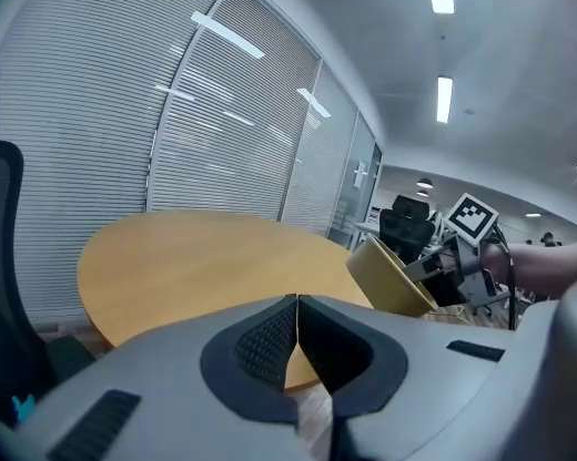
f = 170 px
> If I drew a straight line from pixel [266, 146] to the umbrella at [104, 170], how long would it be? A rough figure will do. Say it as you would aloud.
not in the image
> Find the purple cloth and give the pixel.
not in this picture
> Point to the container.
[393, 279]
